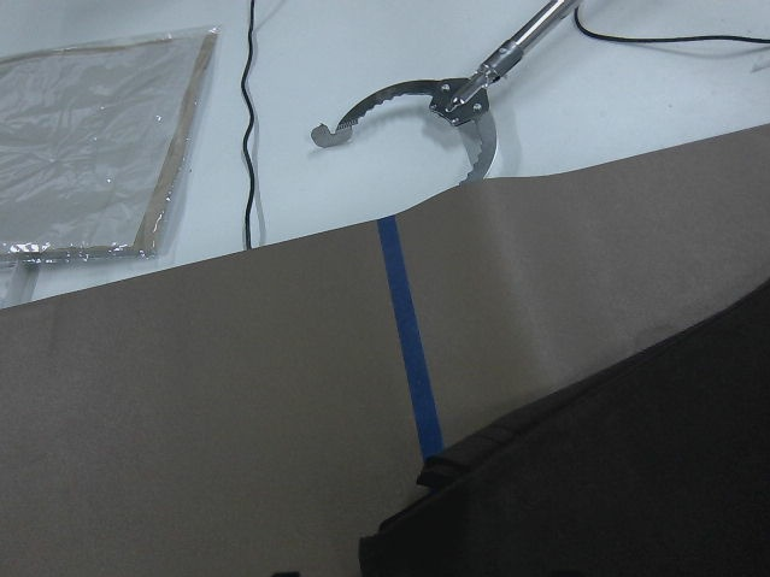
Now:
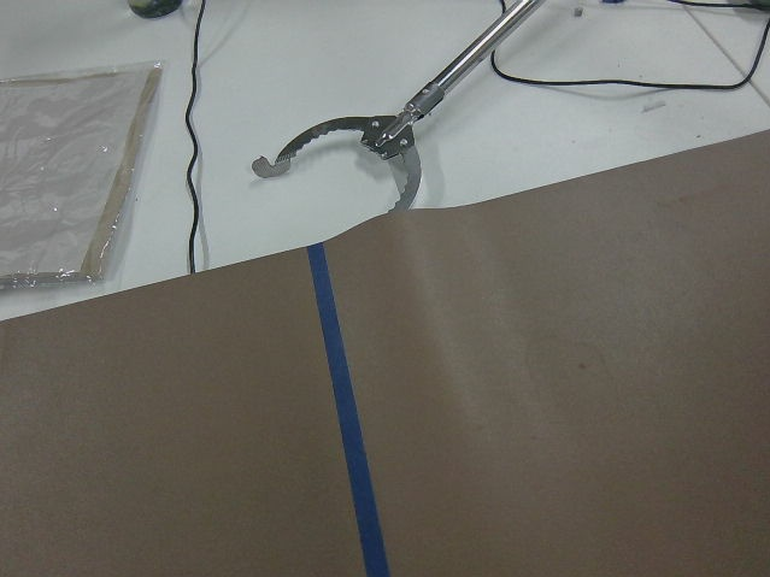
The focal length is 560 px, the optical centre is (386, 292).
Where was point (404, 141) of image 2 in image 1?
[477, 106]
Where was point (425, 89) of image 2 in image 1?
[503, 48]
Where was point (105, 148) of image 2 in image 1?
[159, 117]
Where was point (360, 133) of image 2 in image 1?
[429, 97]
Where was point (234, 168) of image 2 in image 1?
[292, 136]
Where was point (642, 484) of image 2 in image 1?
out of view
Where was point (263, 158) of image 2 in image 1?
[323, 126]
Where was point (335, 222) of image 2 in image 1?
[400, 195]
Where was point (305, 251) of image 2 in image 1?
[375, 224]
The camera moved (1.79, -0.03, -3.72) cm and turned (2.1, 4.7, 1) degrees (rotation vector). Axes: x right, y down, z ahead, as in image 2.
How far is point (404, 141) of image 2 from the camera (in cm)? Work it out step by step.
Match in image 1: (477, 106)
Lens distortion: small
Corrected for the turn = (477, 106) rotated by (-2.1, -4.7, -1) degrees = (427, 129)
Parallax in x = 427 − 404 = 23 px
Pixels from centre = 427 − 386 = 41 px
Depth = (focal length × move right − pixels from centre × move ahead) ÷ parallax = (560 × 1.79 − 41 × (-3.72)) ÷ 23 = (1002.4 − (-152.52)) ÷ 23 = 1154.92 ÷ 23 = 50.2 cm
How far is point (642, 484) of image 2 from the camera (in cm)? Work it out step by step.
Match in image 1: out of view, so can't triangulate
Depth by eye ≈ 25.3 cm
